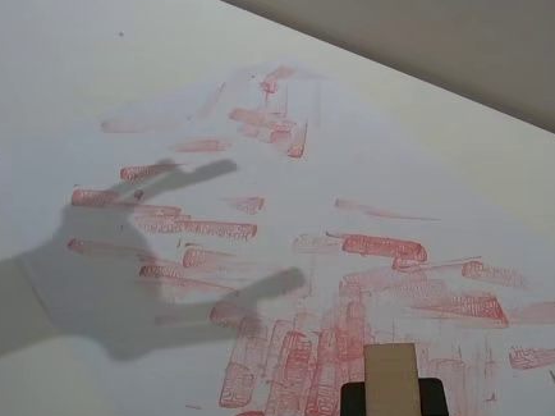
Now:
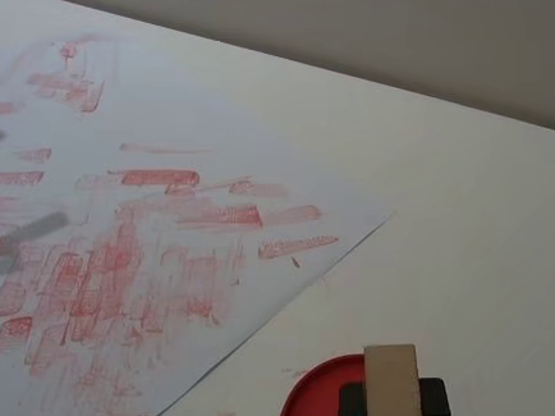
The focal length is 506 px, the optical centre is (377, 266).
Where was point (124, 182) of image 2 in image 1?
[345, 248]
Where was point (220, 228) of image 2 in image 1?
[461, 321]
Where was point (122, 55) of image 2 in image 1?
[325, 96]
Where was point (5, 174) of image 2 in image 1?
[217, 223]
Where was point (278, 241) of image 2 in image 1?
[526, 345]
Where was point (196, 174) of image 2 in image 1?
[422, 248]
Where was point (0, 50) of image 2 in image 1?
[202, 80]
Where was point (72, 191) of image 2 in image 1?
[290, 252]
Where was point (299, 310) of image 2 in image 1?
out of view
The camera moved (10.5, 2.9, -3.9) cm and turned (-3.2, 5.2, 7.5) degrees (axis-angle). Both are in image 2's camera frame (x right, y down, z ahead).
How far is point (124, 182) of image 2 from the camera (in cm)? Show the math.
Same point in image 1: (345, 248)
Lens distortion: small
Without the rotation = (345, 248) rotated by (3.2, -5.2, -7.5) degrees = (294, 227)
Shift in x = 294 - 124 = 170 px
Pixels from centre = 294 - 377 = -83 px
Depth = (focal length * move right - pixels from centre * move ahead) / shift = (506 * 10.5 - (-83) * (-3.9)) / 170 = (5313 - 323.7) / 170 = 4989.3 / 170 = 29.3 cm
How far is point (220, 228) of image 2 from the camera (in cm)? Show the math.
Same point in image 1: (461, 321)
Lens distortion: small
Without the rotation = (461, 321) rotated by (3.2, -5.2, -7.5) degrees = (419, 284)
Shift in x = 419 - 220 = 199 px
Pixels from centre = 419 - 377 = 42 px
Depth = (focal length * move right - pixels from centre * move ahead) / shift = (506 * 10.5 - 42 * (-3.9)) / 199 = (5313 - (-163.8)) / 199 = 5476.8 / 199 = 27.5 cm
